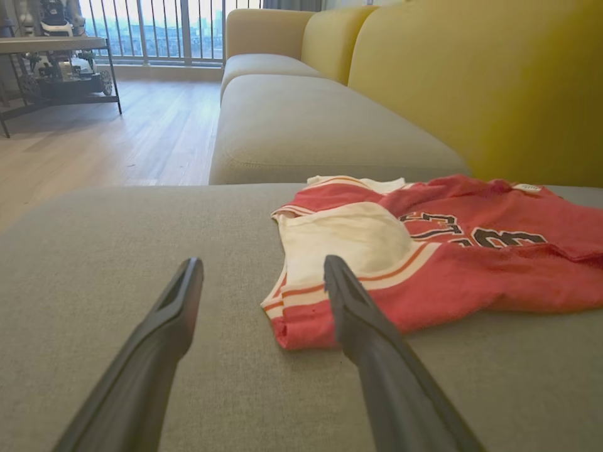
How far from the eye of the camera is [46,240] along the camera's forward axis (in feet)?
0.915

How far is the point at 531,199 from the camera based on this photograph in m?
0.432

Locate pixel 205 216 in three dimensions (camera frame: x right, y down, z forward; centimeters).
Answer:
(-10.7, -1.1, 33.3)

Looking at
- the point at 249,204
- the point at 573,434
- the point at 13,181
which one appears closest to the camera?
the point at 573,434

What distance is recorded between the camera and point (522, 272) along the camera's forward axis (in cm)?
28.2

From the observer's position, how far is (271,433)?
159 mm

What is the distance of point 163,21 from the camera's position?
3.159m

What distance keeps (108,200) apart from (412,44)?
1.045m

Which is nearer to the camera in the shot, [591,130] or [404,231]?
[404,231]

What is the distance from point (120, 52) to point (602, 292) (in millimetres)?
4190

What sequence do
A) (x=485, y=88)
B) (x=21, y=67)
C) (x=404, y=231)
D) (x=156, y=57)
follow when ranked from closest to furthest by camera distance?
(x=404, y=231) → (x=485, y=88) → (x=21, y=67) → (x=156, y=57)

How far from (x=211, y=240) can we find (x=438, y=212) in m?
0.251

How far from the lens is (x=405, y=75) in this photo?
1054mm

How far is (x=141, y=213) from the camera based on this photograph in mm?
334

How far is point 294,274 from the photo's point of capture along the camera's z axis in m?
0.234

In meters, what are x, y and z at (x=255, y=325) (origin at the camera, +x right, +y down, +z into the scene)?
(-0.033, 0.071, 0.213)

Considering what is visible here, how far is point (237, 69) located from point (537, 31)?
4.604 ft

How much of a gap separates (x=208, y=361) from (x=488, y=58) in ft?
2.794

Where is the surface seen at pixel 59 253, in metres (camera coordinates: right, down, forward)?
(-0.228, 0.026, 0.260)

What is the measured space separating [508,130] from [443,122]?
20.6 centimetres

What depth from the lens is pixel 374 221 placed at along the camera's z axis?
291 mm

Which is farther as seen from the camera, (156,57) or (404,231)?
(156,57)

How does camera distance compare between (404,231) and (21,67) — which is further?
(21,67)
